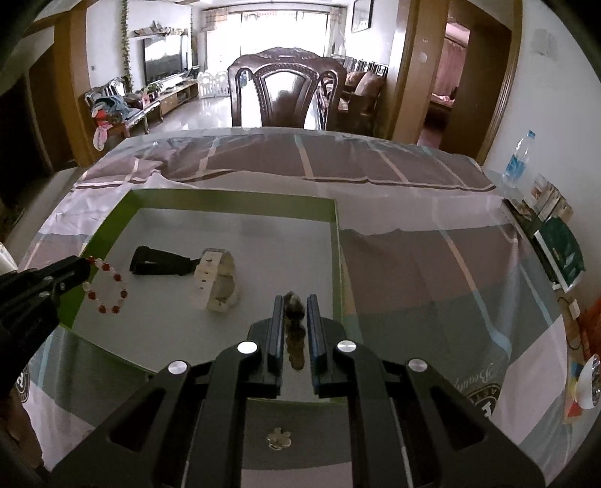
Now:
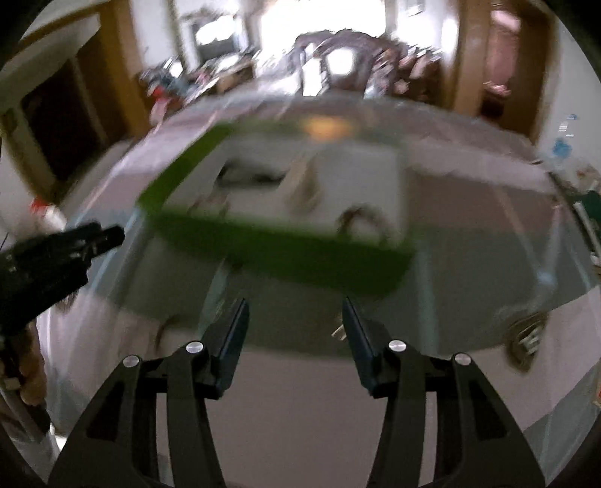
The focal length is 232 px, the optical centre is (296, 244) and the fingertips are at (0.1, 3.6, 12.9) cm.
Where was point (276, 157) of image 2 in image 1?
[195, 231]
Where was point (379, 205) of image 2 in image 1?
[311, 294]
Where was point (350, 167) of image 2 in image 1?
[276, 243]
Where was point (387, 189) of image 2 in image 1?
[319, 272]
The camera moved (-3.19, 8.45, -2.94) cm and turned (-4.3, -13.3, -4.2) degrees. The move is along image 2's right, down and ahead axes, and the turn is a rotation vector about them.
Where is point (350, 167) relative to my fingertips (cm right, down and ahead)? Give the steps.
Same point in image 1: (276, 243)
Lens distortion: too large to triangulate
Estimated depth ≈ 29.8 cm
Right of the camera ≈ 7.3 cm
Down from the camera ≈ -10.5 cm
From the fingertips = (right, down, depth) - fingertips = (7.3, -10.5, 29.8) - (0.1, 3.6, 12.9) = (7.2, -14.1, 16.9) cm
Between the fingers? no
